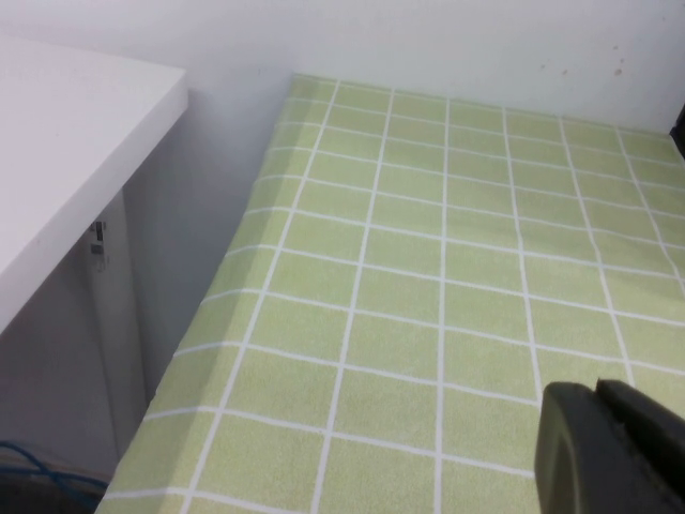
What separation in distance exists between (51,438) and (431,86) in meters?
0.67

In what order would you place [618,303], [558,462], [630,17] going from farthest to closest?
[630,17], [618,303], [558,462]

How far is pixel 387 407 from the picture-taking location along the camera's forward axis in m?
0.31

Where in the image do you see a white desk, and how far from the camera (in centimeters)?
[64, 150], 45.9 centimeters

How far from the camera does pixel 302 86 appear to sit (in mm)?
577

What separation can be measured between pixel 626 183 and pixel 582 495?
0.48m

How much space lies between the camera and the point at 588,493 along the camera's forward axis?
8.0 cm

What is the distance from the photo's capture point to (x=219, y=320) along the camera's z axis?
342 mm

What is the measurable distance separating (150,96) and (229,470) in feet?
1.21

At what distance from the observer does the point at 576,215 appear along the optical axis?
1.525 ft

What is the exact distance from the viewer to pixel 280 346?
330 mm

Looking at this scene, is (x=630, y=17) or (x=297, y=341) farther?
(x=630, y=17)

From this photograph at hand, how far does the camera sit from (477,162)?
0.51 meters

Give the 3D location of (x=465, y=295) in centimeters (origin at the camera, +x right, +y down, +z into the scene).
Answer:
(7.1, 1.8, 38.0)

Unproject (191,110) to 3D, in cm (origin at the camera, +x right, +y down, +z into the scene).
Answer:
(-14.7, -14.8, 62.9)

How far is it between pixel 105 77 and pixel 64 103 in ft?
0.18

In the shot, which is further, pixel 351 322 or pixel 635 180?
pixel 635 180

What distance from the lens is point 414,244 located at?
0.41 meters
